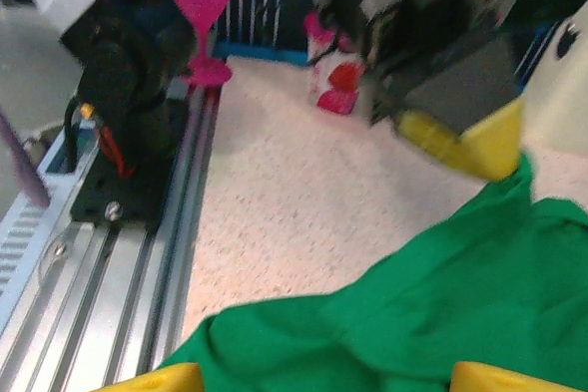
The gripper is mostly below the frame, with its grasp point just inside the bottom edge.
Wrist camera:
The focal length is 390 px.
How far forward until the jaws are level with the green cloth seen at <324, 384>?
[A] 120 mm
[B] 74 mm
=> [A]
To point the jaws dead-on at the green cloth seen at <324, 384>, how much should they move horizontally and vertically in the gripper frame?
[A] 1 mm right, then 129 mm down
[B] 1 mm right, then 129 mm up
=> [A]
